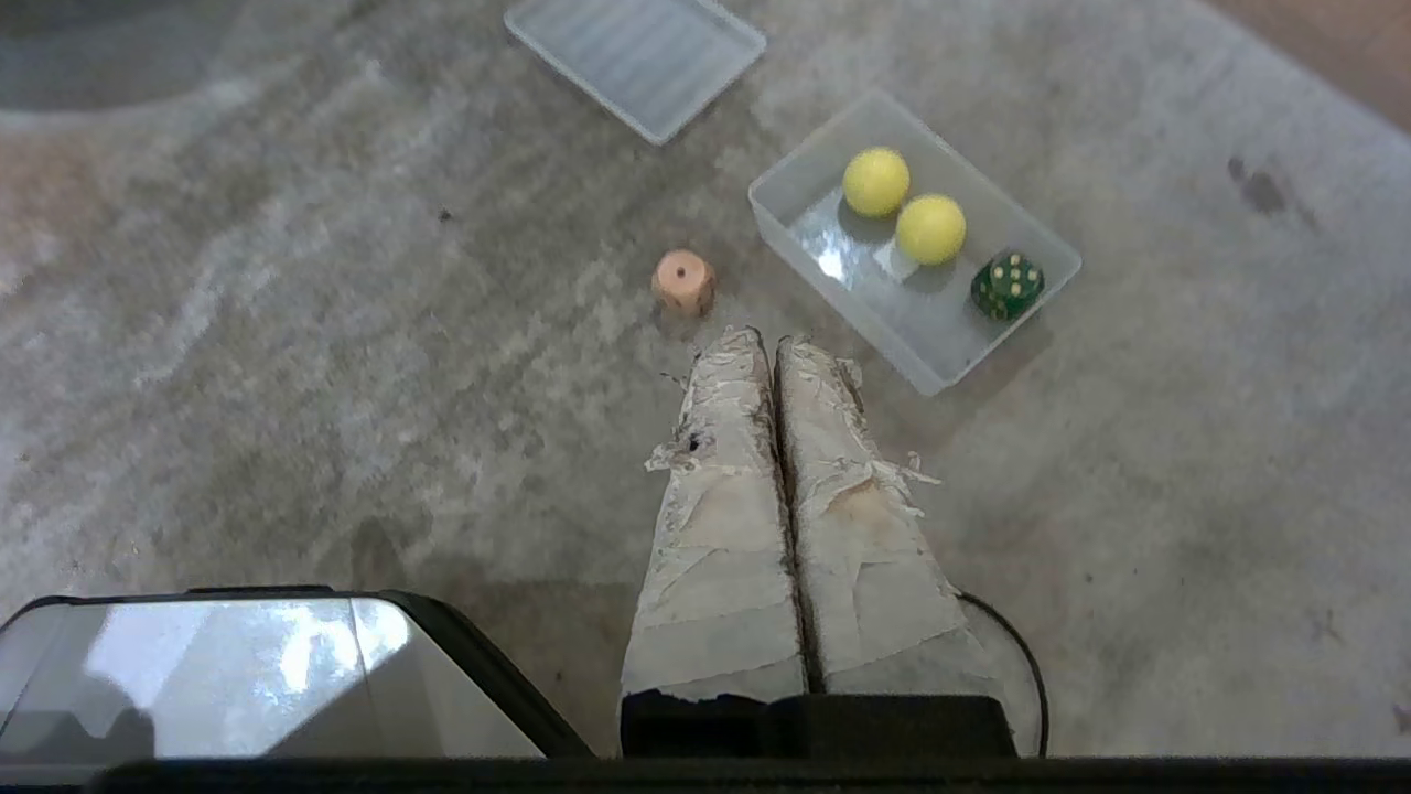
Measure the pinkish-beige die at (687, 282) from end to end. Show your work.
Physical size ≈ 6.3 cm
Edge pixels: (656, 267), (713, 295)
Apparent size = √((713 − 656)² + (295 − 267)²) = 64 px
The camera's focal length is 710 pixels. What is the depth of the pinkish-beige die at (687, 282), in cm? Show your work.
Depth = focal length × physical size / apparent size = 710 × 6.3 / 64 = 69.9 cm
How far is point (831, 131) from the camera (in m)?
0.71
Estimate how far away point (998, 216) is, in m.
0.69
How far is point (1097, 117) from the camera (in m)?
0.77
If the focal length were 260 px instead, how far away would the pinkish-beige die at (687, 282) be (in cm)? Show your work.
Depth = focal length × physical size / apparent size = 260 × 6.3 / 64 = 25.6 cm
